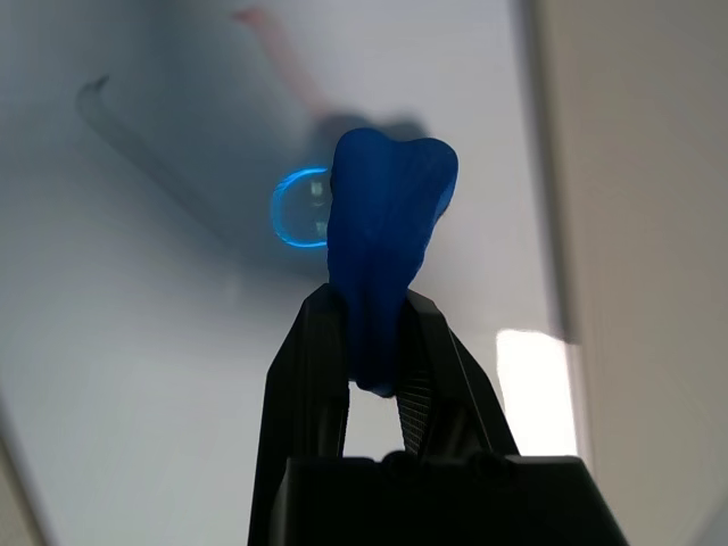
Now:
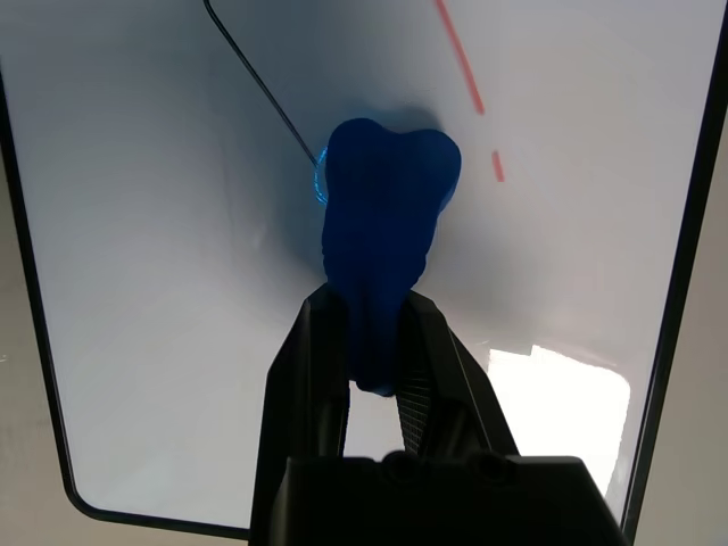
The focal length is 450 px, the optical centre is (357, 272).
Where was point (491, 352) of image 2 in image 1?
hidden
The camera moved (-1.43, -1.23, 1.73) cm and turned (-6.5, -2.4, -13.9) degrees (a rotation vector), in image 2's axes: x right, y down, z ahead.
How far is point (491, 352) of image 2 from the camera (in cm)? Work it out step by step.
In image 1: hidden, so can't triangulate
Depth by eye ≈ 17.9 cm
